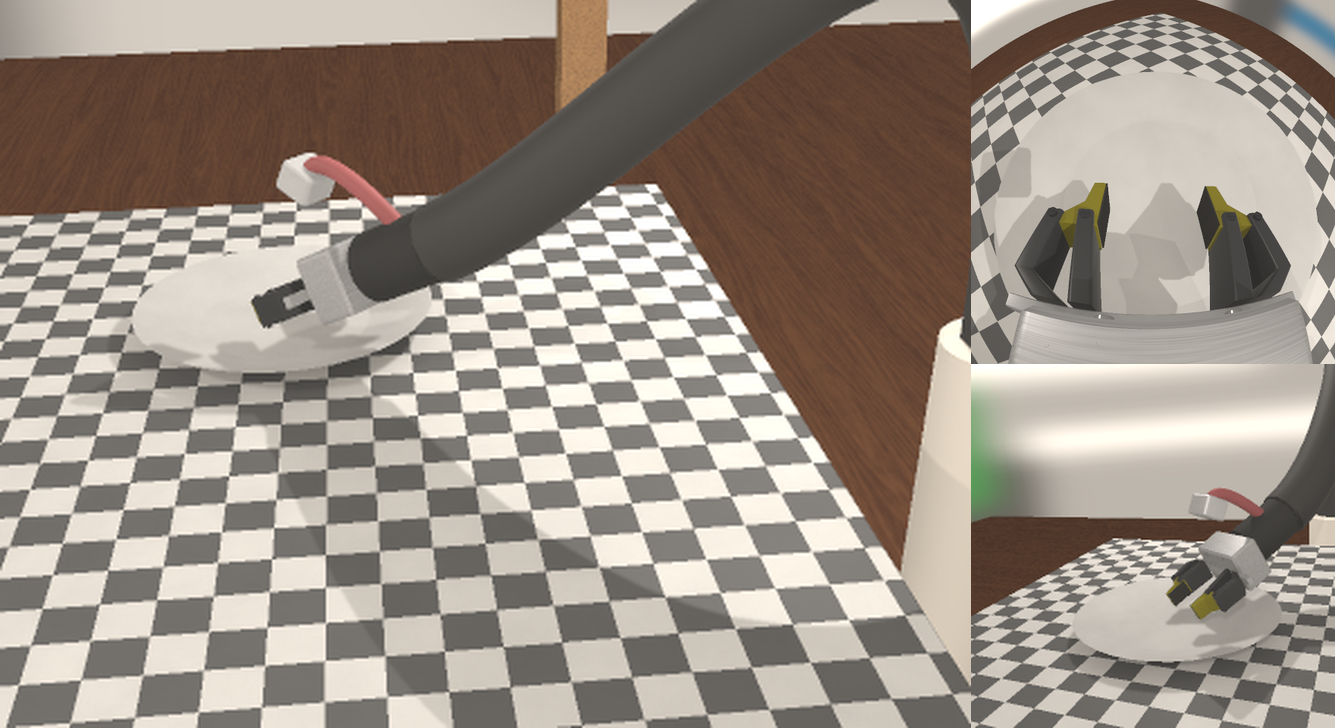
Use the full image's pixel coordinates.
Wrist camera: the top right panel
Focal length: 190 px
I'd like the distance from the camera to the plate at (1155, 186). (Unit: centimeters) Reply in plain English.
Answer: Along the camera's viewing axis, the plate at (1155, 186) is 12.8 centimeters out.
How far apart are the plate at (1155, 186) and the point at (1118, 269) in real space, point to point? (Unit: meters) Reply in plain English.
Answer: Going straight from the plate at (1155, 186) to the point at (1118, 269) covers 0.059 meters.
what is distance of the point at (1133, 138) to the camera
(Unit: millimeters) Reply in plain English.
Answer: The point at (1133, 138) lies at roughly 144 millimeters from the camera.
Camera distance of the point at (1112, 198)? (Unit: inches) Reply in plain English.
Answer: The point at (1112, 198) sits 4.9 inches from the camera.
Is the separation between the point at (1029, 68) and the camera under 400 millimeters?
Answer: Yes
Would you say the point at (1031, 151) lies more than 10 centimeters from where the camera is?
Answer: Yes
